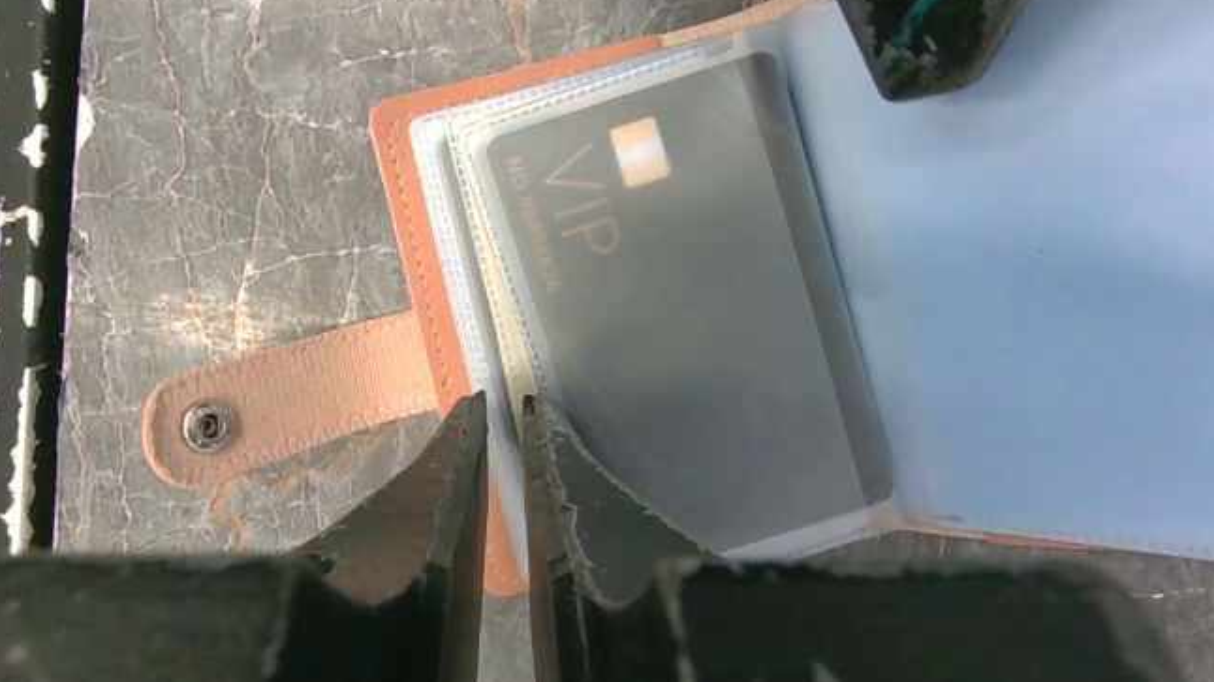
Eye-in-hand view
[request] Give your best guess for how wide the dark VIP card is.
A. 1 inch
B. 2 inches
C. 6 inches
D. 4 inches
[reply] B
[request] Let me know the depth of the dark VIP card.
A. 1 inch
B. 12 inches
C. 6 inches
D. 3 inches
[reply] C
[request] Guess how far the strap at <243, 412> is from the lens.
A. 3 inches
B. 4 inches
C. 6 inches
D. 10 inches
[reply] C
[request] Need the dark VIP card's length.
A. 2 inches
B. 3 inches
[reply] B
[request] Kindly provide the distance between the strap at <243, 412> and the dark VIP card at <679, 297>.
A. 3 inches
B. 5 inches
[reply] A
